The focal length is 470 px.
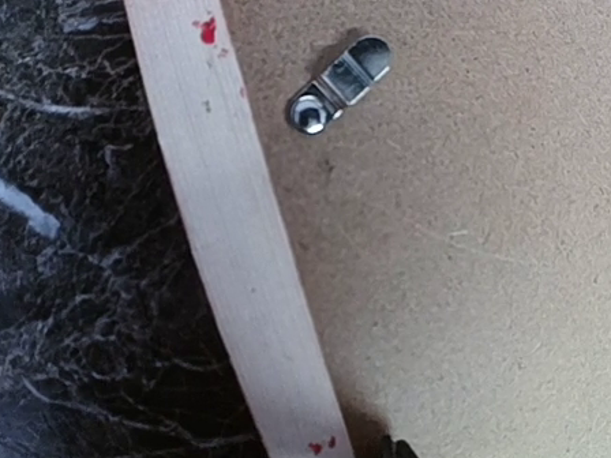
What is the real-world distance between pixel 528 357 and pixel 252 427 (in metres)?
0.069

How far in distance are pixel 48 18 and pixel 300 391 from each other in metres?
0.092

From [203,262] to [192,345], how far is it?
21 millimetres

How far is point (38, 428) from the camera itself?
3.38 inches

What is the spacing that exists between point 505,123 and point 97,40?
3.54 inches

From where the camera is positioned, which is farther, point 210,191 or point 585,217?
point 585,217

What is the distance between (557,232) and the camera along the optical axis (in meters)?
0.104

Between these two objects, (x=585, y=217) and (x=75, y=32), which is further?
(x=585, y=217)

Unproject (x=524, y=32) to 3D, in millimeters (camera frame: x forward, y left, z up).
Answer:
(98, -53, 47)

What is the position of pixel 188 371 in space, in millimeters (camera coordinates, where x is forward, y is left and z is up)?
(93, 24, -30)

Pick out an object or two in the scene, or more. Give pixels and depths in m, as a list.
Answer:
- small metal turn clip [338, 86]: 0.089 m

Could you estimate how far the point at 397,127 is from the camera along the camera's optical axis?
0.307 feet

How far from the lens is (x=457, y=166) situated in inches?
3.82

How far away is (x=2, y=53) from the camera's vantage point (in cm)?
7.7

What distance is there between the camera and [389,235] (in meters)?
0.095

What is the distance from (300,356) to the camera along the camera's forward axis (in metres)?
0.089

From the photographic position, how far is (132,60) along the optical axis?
0.084 metres
